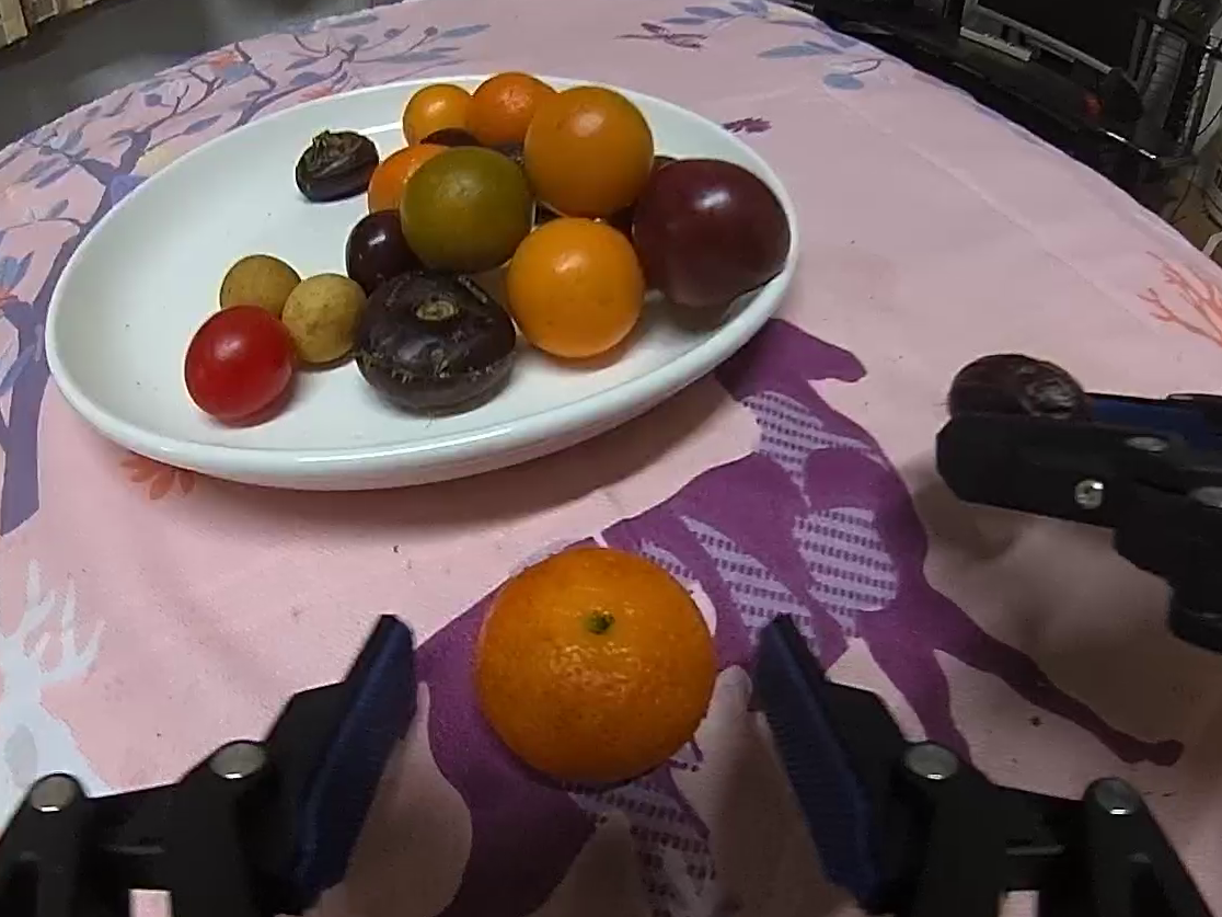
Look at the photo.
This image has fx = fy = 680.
Across the image, toward the white plate seen at (153, 288), which way does the loose orange seen at (595, 663) need to go? Left or right? left
Hey, can you tell me whether the loose orange seen at (595, 663) is closer to the camera or farther from it than the white plate seen at (153, 288)? closer
Within the camera frame, is the loose orange seen at (595, 663) situated up or down from the white plate seen at (153, 288)? down
Based on the image, is the loose orange seen at (595, 663) less than 0.027 metres across? Return a boolean. false
